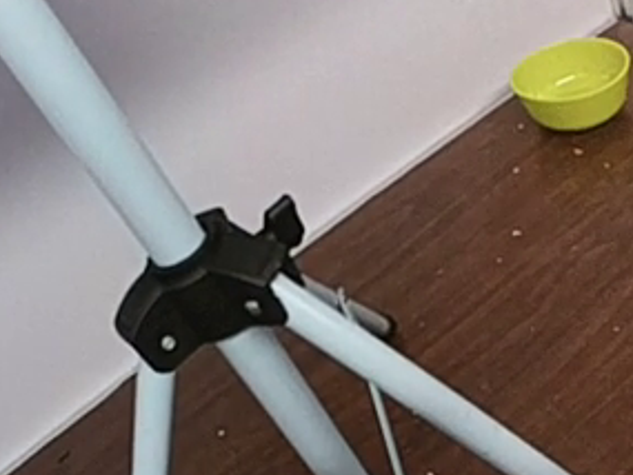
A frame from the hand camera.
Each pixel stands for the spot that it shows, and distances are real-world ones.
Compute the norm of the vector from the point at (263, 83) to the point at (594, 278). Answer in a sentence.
The actual distance between the point at (263, 83) and the point at (594, 278) is close to 325 millimetres.
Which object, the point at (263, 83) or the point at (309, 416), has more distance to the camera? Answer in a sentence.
As for the point at (263, 83) and the point at (309, 416), the farther away is the point at (263, 83).
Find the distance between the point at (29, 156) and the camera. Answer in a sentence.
The range from the camera to the point at (29, 156) is 578 millimetres.
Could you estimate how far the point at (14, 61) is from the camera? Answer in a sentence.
The point at (14, 61) lies at roughly 191 millimetres from the camera.
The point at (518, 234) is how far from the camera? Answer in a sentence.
The point at (518, 234) sits 588 millimetres from the camera.
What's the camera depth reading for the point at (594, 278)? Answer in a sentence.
The point at (594, 278) appears at a camera distance of 517 millimetres.
